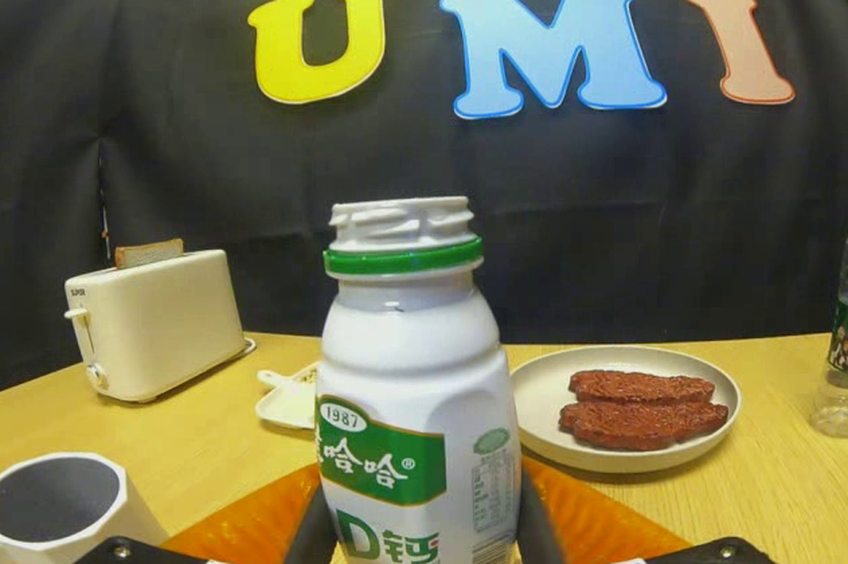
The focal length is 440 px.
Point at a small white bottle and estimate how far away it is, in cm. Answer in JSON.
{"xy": [411, 384], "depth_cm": 8.7}
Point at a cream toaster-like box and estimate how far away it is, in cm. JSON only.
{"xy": [155, 317], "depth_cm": 40.8}
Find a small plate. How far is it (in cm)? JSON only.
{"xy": [543, 373], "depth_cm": 34.0}
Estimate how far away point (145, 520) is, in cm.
10.9
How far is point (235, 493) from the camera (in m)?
0.227
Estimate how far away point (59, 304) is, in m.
0.642
